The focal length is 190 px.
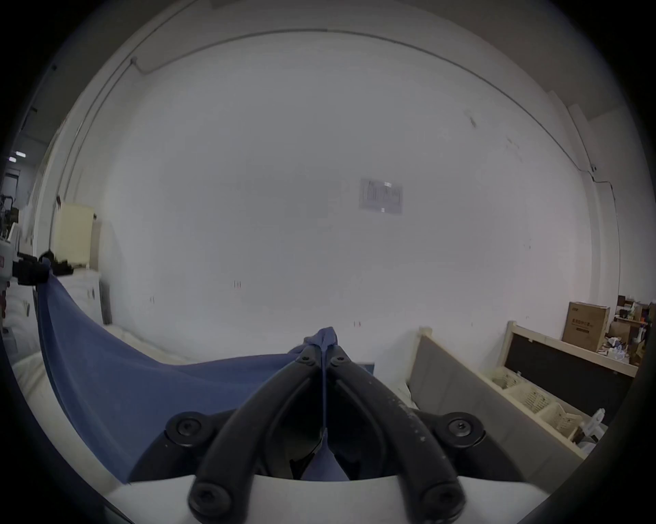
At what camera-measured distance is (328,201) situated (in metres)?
0.925

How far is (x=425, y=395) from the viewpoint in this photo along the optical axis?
25.05 inches

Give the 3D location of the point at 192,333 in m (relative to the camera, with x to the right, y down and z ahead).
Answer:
(-0.799, 0.419, 0.910)

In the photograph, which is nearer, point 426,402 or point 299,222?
point 426,402

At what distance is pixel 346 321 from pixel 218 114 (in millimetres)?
1487

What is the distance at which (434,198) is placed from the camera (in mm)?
941

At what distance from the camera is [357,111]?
90.6 cm

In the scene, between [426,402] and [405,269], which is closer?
[426,402]

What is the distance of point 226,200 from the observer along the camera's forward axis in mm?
904

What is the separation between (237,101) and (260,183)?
0.675 metres

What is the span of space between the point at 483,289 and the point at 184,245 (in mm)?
1823

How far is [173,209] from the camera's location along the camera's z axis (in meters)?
0.891

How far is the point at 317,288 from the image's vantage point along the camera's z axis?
93.5 cm

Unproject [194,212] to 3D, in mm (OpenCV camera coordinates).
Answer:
(-745, -282, 898)

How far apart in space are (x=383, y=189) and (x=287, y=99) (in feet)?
2.676

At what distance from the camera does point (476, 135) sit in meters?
0.934

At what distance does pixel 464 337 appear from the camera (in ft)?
3.188

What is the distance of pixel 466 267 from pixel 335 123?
112.4 centimetres

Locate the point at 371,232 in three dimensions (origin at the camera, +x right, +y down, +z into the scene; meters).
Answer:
(0.214, -0.151, 0.937)

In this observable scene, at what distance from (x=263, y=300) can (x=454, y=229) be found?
1.110m
